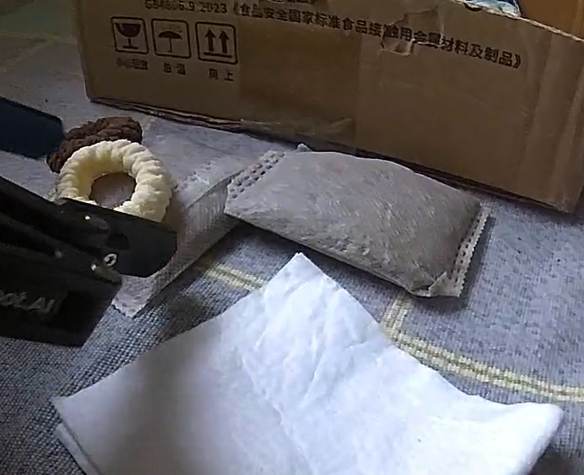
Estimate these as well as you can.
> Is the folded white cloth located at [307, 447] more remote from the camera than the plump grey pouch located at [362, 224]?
No
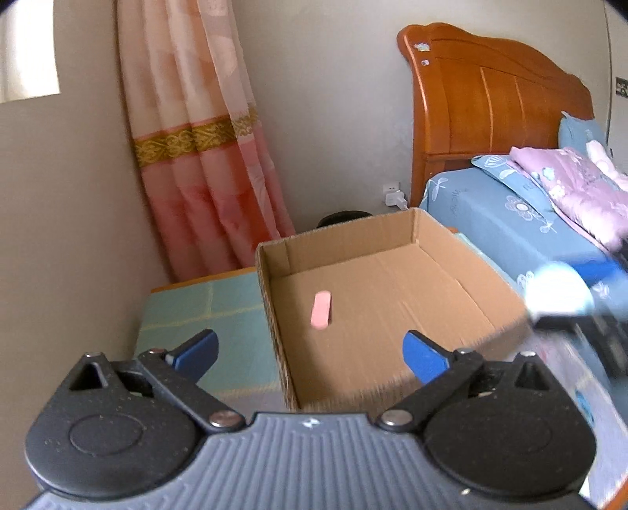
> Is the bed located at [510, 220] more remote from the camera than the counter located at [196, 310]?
Yes
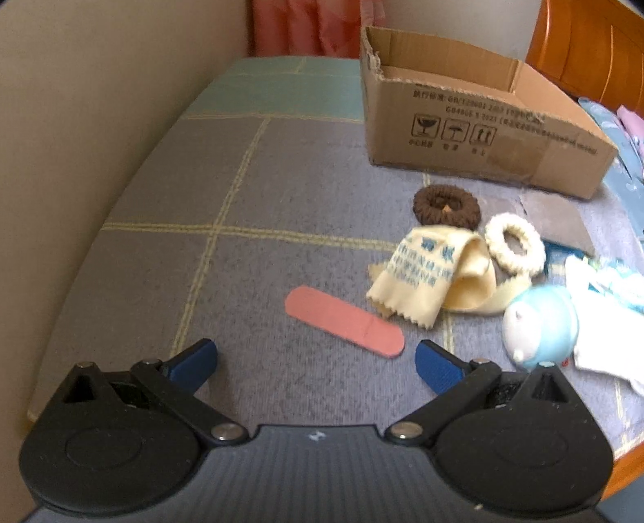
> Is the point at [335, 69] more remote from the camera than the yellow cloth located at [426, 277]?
Yes
